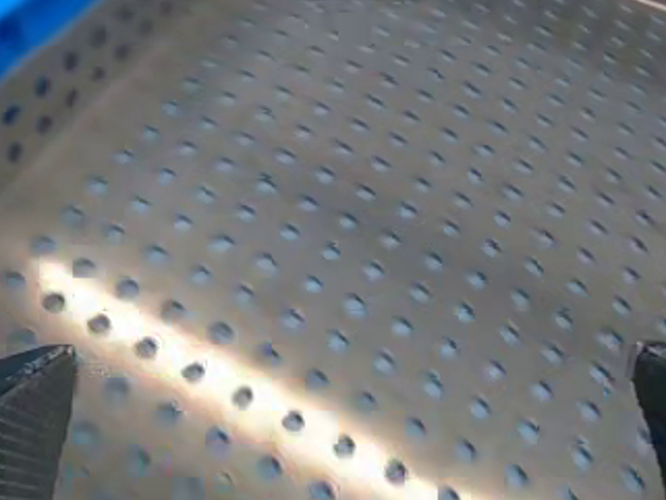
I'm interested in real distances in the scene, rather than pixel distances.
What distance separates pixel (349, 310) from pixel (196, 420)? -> approx. 6.5 cm
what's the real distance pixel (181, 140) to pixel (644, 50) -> approx. 23.2 cm
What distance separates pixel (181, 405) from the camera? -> approx. 23.1 cm
